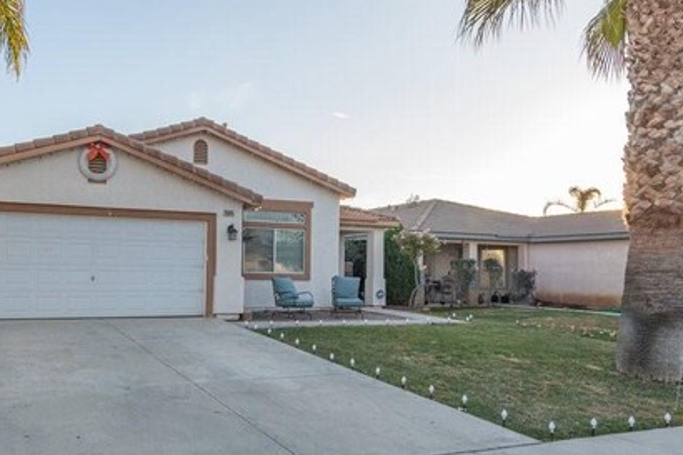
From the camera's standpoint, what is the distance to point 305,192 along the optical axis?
17282mm

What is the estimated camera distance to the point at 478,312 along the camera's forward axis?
63.9 ft

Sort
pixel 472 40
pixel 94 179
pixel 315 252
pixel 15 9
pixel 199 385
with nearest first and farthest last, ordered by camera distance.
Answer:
1. pixel 199 385
2. pixel 15 9
3. pixel 472 40
4. pixel 94 179
5. pixel 315 252

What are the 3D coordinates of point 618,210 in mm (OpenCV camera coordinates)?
(11099, -601, 26317)

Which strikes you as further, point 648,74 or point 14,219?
point 14,219

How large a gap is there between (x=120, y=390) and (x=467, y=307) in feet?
54.3

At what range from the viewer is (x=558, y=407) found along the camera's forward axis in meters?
6.92

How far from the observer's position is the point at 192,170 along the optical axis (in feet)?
43.3

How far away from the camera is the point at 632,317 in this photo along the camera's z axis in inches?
354

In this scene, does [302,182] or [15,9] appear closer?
[15,9]

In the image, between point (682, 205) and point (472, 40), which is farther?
point (472, 40)

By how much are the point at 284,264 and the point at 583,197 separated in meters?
27.6

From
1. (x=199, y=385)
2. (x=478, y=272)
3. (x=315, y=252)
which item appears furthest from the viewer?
(x=478, y=272)

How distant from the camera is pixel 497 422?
20.1 ft

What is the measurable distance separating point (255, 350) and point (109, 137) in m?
5.94

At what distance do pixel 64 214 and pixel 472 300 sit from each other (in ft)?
51.3

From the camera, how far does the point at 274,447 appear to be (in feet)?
16.2

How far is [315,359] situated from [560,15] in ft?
22.1

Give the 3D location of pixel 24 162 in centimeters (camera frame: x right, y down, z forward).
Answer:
(-633, -130, 1179)

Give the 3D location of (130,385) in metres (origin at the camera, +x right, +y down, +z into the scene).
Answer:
(-2.42, 1.82, 6.74)

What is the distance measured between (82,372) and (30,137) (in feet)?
22.0

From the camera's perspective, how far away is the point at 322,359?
911 centimetres

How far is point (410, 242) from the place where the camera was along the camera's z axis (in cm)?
1979
